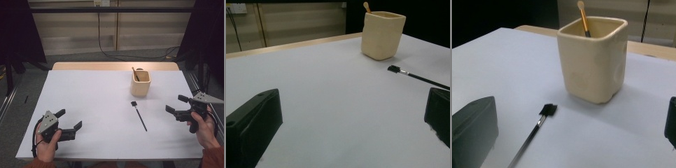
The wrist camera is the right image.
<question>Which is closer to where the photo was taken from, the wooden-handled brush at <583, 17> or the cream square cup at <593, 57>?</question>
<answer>cream square cup</answer>
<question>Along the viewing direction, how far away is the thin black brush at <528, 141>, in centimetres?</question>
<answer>24.7</answer>
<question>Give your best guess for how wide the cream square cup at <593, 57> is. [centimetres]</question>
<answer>9.7</answer>
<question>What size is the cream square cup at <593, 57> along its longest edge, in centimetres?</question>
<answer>13.7</answer>
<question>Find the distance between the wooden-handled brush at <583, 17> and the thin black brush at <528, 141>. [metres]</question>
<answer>0.204</answer>
